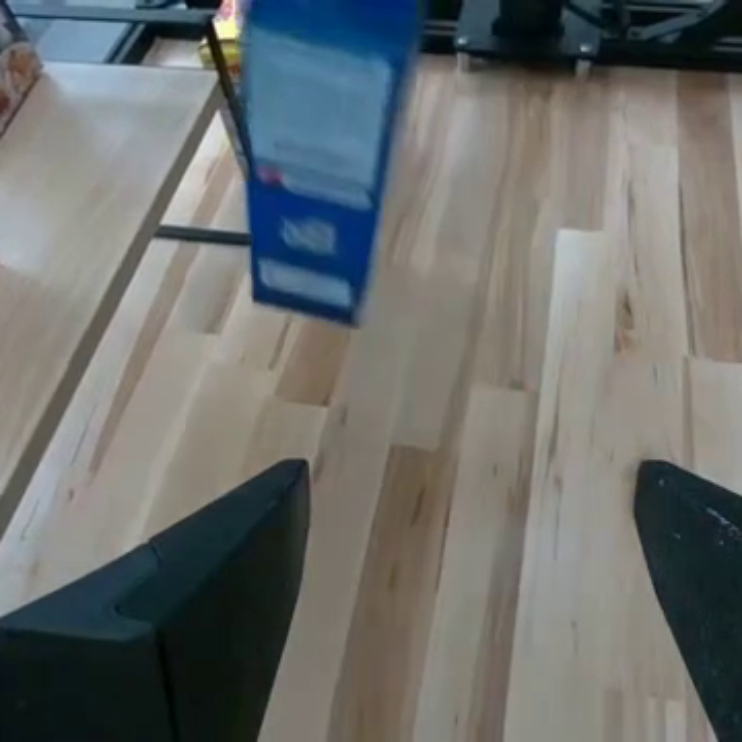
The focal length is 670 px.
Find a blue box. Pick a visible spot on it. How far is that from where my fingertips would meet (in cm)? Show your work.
Where the fingertips would meet: at (482, 493), depth ≈ 11.0 cm
Blue box: at (326, 48), depth ≈ 16.3 cm
Ahead = object depth - fingertip depth = 16.3 - 11.0 = 5.3 cm
Right of the fingertips ≈ -3.3 cm
Down from the fingertips ≈ -9.9 cm
Total distance = sqrt(ahead^2 + right^2 + down^2) = sqrt(5.3^2 + (-3.3)^2 + (-9.9)^2) = 11.7 cm
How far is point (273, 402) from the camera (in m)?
0.44
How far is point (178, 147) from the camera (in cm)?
35.1
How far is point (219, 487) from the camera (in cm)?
40.9
